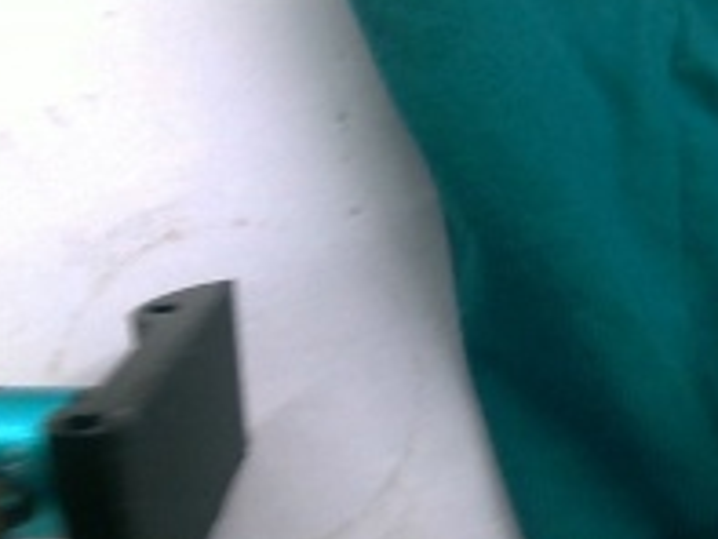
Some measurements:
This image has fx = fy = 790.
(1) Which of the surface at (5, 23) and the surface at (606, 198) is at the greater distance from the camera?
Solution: surface at (5, 23)
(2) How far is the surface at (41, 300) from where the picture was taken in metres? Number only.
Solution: 0.117
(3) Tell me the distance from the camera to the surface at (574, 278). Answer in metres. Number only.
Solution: 0.087
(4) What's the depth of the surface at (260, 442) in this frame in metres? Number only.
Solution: 0.106
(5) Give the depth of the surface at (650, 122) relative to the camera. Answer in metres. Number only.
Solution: 0.110
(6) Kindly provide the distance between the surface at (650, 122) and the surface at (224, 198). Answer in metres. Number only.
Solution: 0.064
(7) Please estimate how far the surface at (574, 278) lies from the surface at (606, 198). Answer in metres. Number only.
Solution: 0.016
